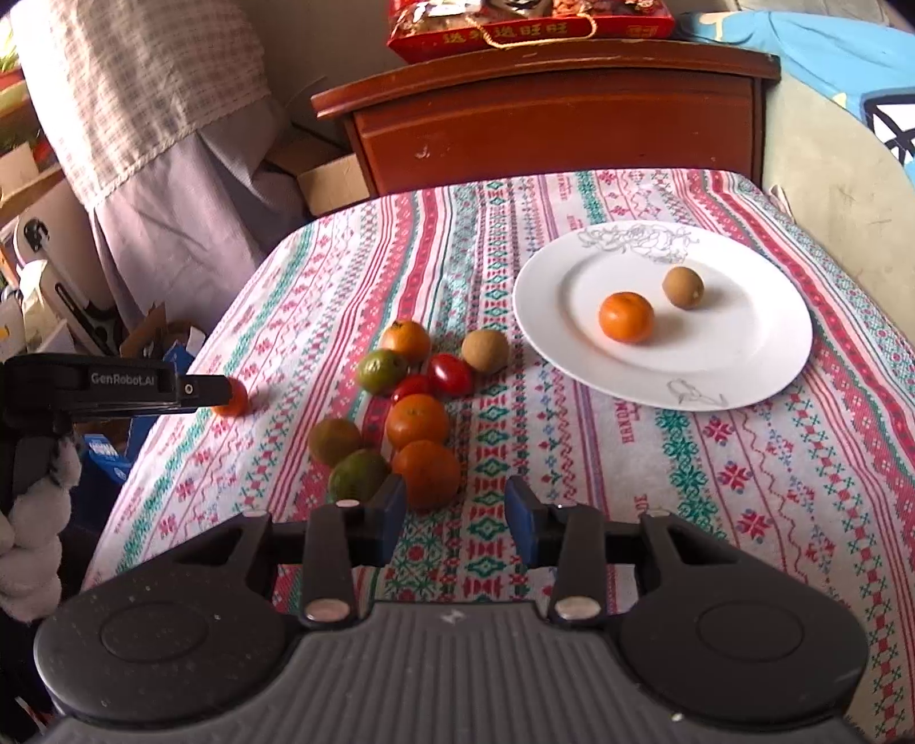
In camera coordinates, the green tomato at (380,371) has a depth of 25 centimeters.
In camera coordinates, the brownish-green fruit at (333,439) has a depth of 23 centimeters.
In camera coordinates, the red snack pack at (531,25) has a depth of 43 centimeters.
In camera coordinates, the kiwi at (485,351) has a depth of 25 centimeters.
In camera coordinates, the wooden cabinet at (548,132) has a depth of 38 centimeters.
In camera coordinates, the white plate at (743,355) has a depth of 22 centimeters.
